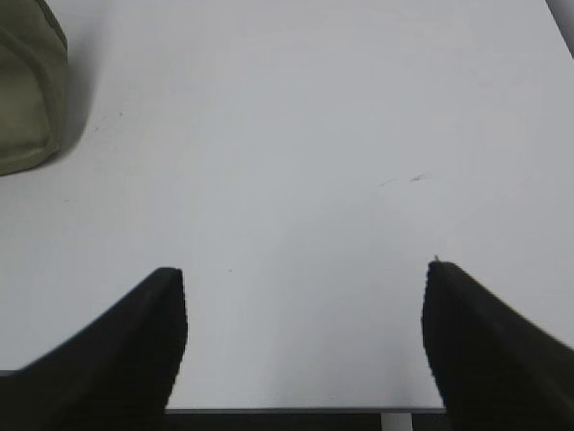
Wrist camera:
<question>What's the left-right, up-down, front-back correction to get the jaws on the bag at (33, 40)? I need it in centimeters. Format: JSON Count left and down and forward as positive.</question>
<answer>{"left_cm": 19.3, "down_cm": -3.9, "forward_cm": 27.0}</answer>
